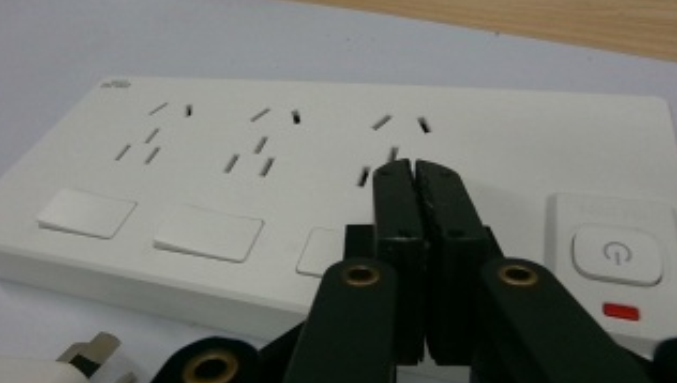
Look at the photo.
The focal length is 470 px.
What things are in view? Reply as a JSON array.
["white power strip", "black gripper", "white plug with metal prongs"]
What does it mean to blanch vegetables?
Boil briefly, then cool in ice water
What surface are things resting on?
They rest on a pale, greyish-white surface, with light wood visible beyond it.
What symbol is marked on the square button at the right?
It has a power symbol, a broken circle with a short line.
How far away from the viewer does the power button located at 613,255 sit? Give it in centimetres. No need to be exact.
10 cm
